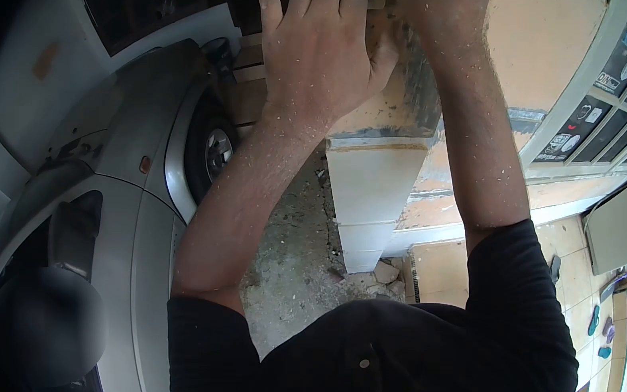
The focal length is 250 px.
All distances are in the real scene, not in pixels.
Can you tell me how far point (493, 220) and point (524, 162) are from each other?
49.2cm

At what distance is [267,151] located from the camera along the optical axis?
0.662 feet

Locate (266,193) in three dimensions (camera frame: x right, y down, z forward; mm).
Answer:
(-43, -2, 219)

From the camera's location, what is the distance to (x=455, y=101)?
153 millimetres

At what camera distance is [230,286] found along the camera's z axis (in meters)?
0.276

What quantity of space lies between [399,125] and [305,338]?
0.351 meters

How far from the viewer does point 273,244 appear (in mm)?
1603

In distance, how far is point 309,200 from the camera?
5.552ft

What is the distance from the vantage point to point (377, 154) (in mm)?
362

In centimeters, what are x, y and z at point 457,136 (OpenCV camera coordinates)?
(12.8, -5.4, 18.7)

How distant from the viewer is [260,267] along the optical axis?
1.574 meters

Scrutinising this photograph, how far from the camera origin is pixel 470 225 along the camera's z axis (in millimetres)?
266

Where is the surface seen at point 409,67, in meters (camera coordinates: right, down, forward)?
(0.098, -0.138, 0.219)

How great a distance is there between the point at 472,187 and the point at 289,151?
188 millimetres

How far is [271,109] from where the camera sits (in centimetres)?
19.2
